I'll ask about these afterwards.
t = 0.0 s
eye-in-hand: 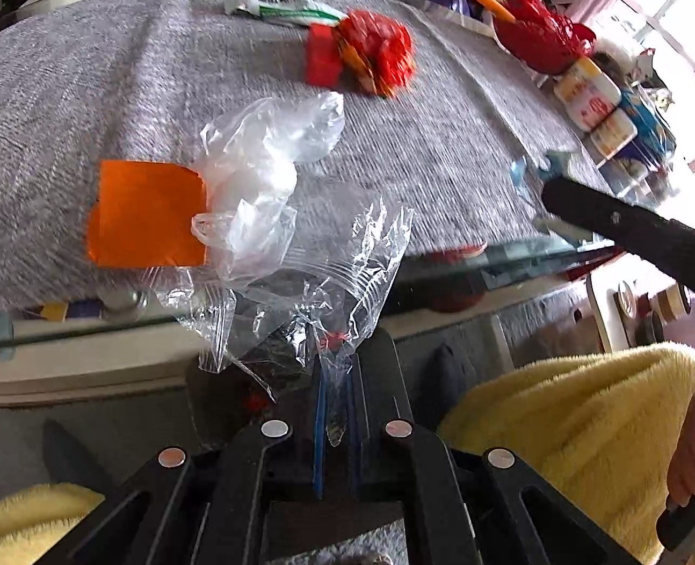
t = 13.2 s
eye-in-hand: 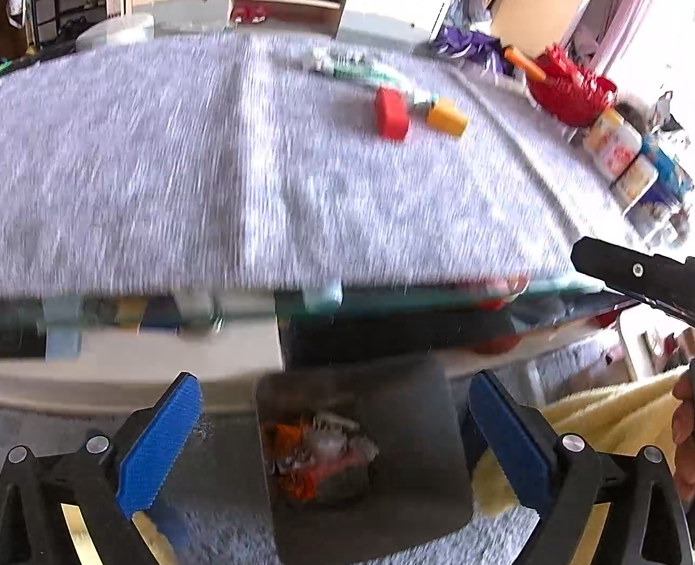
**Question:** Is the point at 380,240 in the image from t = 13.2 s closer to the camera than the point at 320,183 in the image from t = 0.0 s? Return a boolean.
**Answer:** false

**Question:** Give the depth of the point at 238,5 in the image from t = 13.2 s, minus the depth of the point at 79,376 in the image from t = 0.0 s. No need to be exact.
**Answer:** 0.88 m

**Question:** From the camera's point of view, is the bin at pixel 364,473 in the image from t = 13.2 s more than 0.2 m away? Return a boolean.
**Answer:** true

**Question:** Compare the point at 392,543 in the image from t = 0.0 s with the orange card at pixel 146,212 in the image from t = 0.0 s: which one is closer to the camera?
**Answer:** the orange card at pixel 146,212 in the image from t = 0.0 s

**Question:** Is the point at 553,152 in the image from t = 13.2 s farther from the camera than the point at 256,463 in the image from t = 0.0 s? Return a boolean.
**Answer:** true

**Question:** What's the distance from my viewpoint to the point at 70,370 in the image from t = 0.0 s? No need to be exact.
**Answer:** 0.21 m

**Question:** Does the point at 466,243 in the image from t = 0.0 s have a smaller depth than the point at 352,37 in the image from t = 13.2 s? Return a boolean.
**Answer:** true

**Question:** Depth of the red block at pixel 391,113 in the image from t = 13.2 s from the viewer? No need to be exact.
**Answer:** 0.25 m

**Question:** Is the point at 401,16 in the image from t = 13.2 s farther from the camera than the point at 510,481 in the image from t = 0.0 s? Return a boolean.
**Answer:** true

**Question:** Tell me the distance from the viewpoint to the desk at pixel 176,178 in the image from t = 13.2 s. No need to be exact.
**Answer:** 0.18 m

